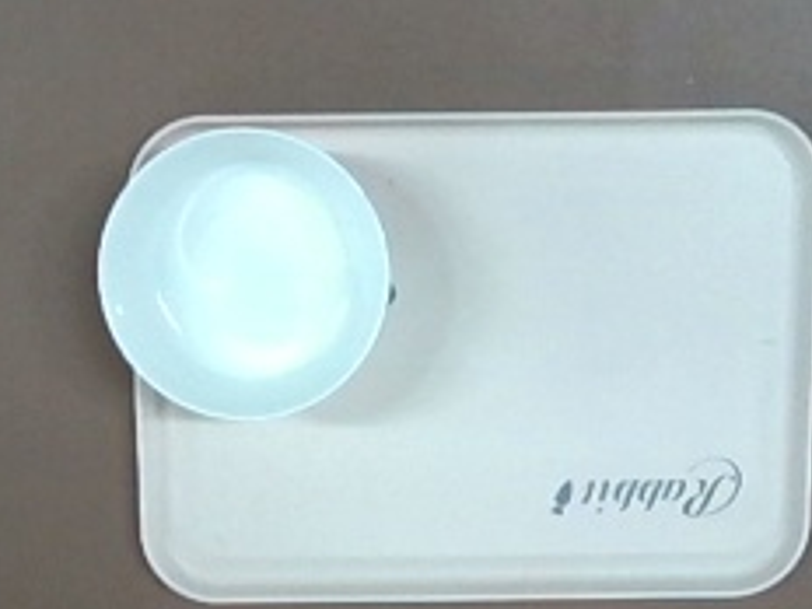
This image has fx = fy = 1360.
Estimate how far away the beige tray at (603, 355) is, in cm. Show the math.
True span ≈ 21.8 cm
Opposite edges: (476, 117), (483, 596)
Apparent span = √((483 − 476)² + (596 − 117)²) = 479 px
Depth = focal length × true span / apparent span = 1360 × 21.8 / 479 = 61.9 cm
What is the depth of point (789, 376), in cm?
61.4
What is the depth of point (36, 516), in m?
0.626
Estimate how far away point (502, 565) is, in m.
0.628
